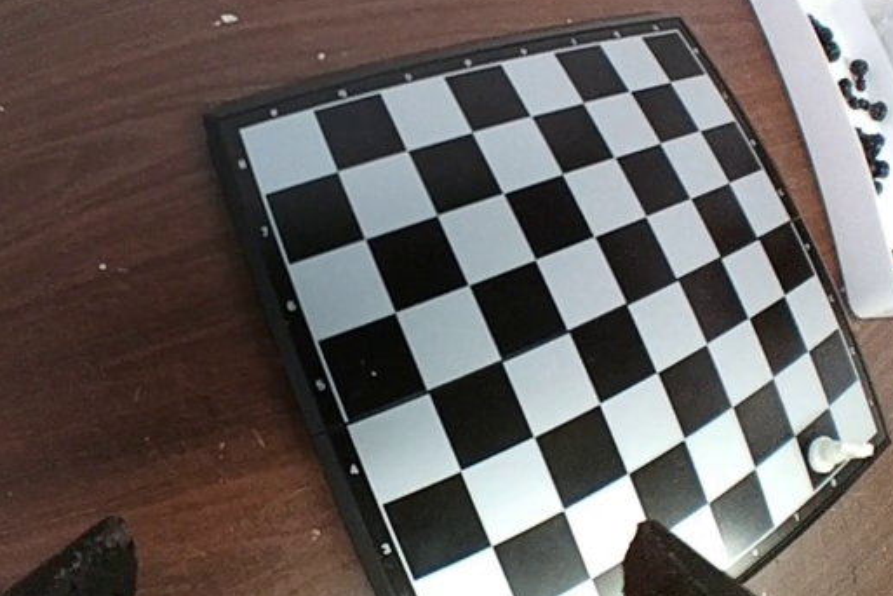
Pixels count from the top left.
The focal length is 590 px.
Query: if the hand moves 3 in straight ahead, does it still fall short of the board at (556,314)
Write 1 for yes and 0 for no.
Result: 1
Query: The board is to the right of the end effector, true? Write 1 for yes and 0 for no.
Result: 1
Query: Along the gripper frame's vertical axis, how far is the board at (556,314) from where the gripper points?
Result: down: 1.1 in
